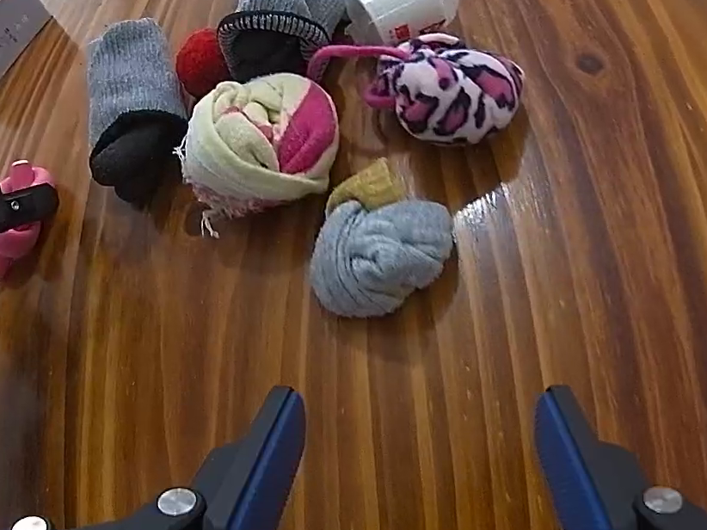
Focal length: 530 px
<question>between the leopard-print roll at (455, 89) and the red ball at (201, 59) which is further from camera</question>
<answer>red ball</answer>
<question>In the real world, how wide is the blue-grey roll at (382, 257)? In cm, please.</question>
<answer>4.4</answer>
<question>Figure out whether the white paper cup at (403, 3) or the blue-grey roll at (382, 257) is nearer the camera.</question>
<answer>blue-grey roll</answer>
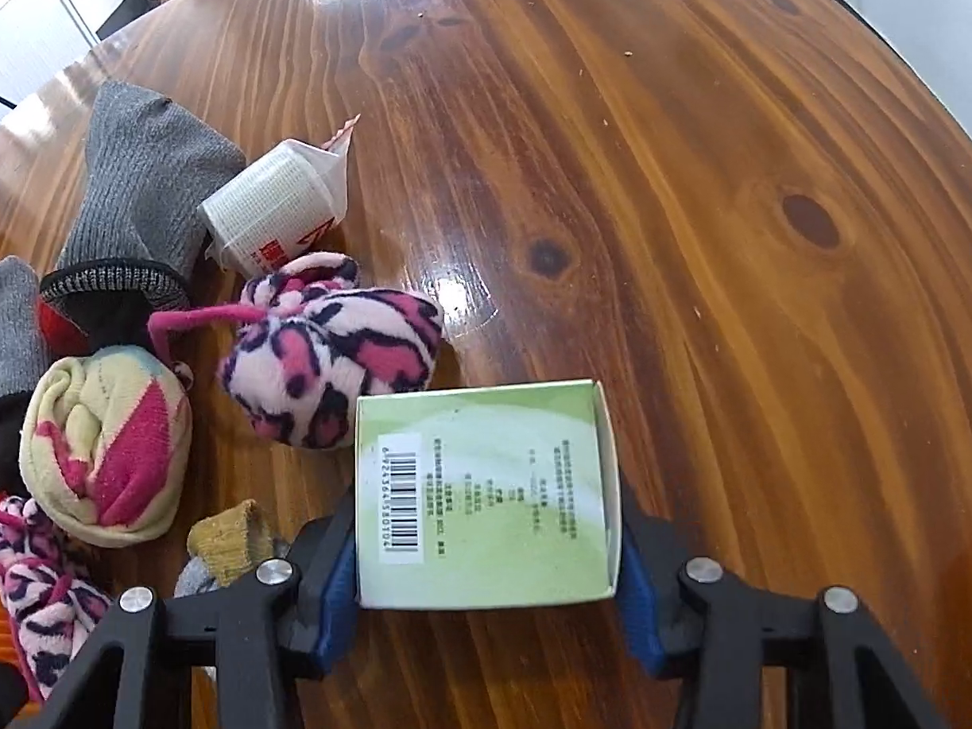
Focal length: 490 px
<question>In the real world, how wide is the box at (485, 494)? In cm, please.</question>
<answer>5.1</answer>
